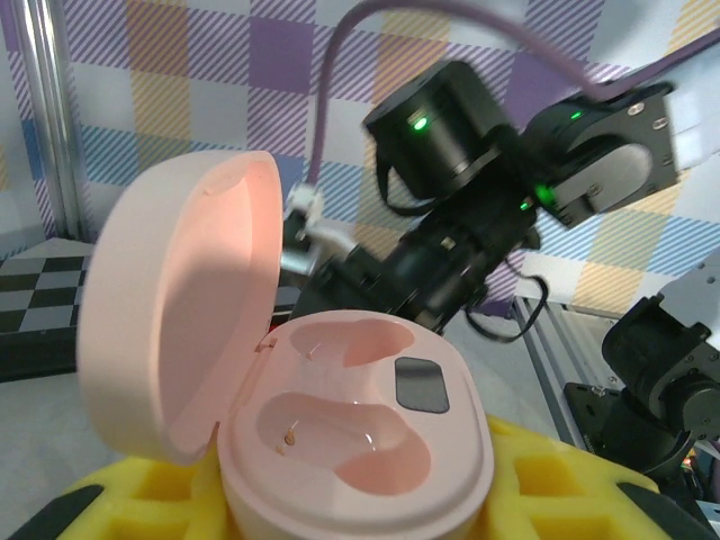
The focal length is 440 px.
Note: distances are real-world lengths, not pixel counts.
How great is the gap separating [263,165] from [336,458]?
52 mm

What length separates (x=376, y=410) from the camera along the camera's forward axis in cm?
6.8

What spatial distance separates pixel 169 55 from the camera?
61.6 centimetres

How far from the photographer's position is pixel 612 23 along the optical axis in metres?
0.53

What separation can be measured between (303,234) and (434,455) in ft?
0.75

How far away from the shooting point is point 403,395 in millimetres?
71

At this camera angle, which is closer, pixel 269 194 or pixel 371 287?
pixel 269 194

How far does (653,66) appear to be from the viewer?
25.9 centimetres

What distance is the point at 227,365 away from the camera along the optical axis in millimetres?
84

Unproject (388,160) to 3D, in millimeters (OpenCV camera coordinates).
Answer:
(21, -66, 261)

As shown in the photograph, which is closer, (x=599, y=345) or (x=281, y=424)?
(x=281, y=424)

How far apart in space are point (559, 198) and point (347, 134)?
0.43 metres

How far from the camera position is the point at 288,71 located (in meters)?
0.60

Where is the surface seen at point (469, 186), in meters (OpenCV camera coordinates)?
(0.072, -0.053, 0.274)

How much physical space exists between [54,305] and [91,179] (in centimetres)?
34.0

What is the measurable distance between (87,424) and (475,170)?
0.37m

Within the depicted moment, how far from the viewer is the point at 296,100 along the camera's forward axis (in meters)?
0.62

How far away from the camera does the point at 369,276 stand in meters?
0.23

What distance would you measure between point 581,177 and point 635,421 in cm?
24.8

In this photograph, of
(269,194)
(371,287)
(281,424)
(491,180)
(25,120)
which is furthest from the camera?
(25,120)

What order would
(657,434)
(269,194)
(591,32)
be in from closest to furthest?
(269,194)
(657,434)
(591,32)

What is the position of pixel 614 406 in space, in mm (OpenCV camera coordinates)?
(237, 123, 397)

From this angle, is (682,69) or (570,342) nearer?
(682,69)
